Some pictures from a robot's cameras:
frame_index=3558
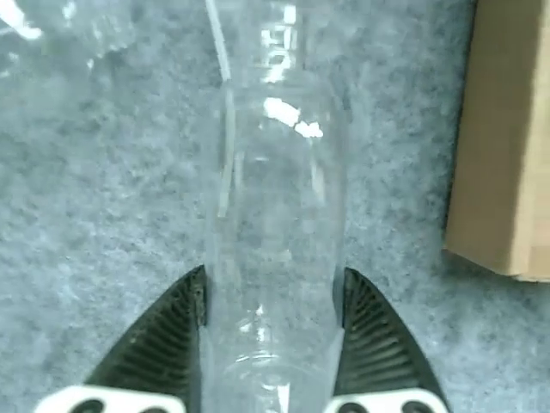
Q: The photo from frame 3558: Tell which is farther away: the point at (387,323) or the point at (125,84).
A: The point at (125,84)
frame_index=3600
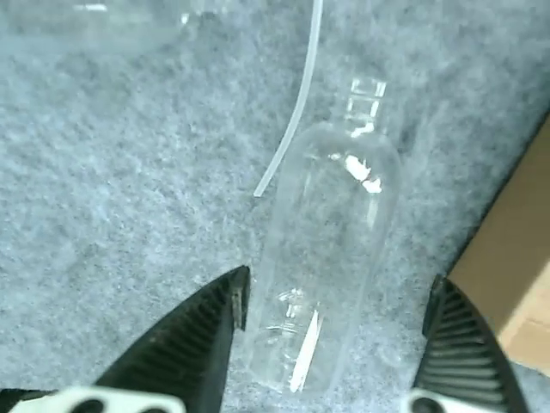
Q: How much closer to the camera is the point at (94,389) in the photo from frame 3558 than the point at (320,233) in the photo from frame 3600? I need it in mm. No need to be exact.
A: 86 mm
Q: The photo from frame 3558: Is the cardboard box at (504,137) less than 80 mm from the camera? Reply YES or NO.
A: NO
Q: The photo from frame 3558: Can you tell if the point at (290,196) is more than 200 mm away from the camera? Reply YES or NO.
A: NO
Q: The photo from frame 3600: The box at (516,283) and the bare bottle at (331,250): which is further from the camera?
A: The bare bottle
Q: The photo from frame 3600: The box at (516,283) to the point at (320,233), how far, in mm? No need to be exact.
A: Approximately 71 mm
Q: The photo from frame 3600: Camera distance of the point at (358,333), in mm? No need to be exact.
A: Approximately 176 mm
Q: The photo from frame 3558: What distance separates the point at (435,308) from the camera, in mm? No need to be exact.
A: Approximately 157 mm
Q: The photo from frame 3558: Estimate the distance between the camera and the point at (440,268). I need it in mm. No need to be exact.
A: Approximately 155 mm
